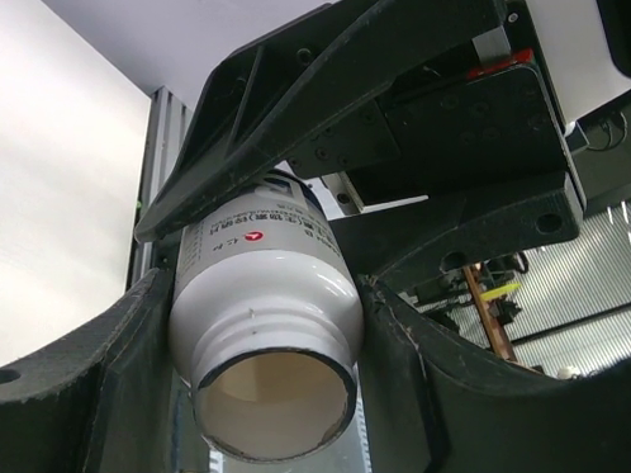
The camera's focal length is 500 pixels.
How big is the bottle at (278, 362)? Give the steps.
Real size ≈ 6.6 cm
Edge pixels: (219, 209), (313, 450)
Apparent size = √((313 - 219)² + (450 - 209)²) = 259 px
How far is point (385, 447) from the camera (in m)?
0.106
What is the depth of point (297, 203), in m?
0.143
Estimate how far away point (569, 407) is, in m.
0.045
